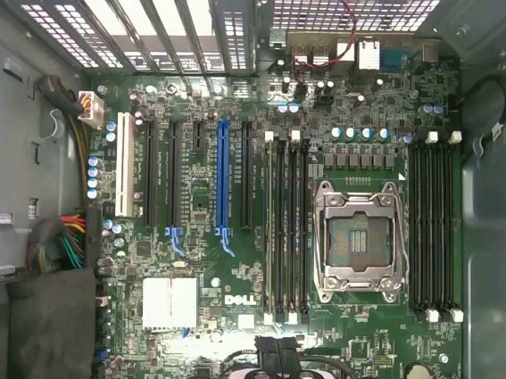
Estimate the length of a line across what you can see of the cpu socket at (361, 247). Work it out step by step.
Actual span ≈ 8.3 cm
Endpoints: (361, 193), (361, 291)
Span in the image = 291 - 193 = 98 px
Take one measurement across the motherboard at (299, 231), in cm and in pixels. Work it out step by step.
Actual span ≈ 30.4 cm
Endpoints: (101, 234), (459, 229)
Span in the image = sqrt((459 - 101)^2 + (234 - 229)^2) = 358 px
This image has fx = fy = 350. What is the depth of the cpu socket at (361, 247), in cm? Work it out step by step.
Distance = focal length * actual span / span in the image = 350 * 8.3 / 98 = 29.6 cm
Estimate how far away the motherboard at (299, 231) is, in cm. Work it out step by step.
Distance = focal length * actual span / span in the image = 350 * 30.4 / 358 = 29.7 cm
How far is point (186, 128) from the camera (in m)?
0.304
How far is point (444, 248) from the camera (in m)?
0.300
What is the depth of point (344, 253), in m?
0.299
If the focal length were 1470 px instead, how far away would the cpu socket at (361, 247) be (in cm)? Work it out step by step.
Distance = focal length * actual span / span in the image = 1470 * 8.3 / 98 = 124.5 cm
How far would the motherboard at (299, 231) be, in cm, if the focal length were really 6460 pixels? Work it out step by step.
Distance = focal length * actual span / span in the image = 6460 * 30.4 / 358 = 548.6 cm
